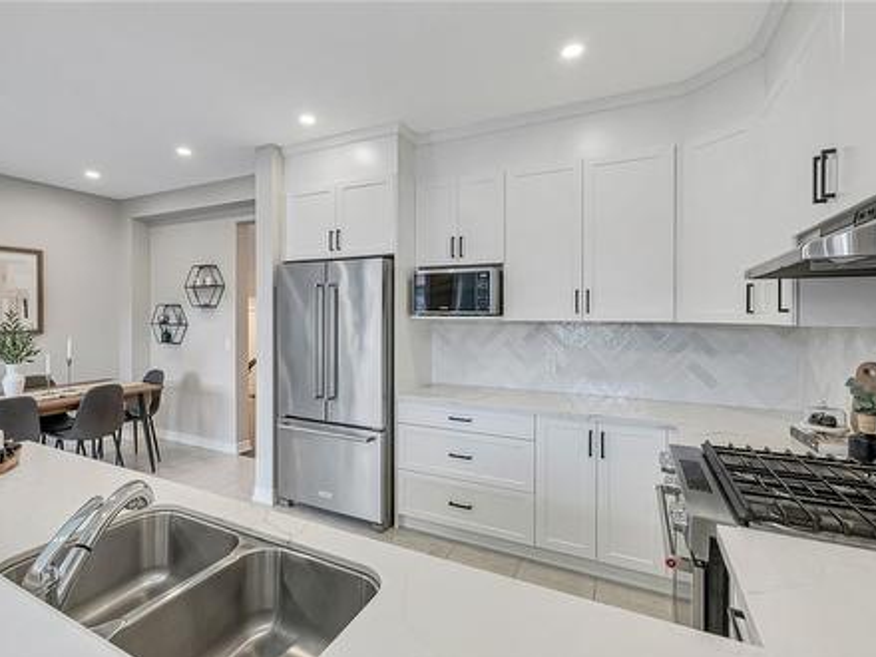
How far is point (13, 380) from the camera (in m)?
3.467
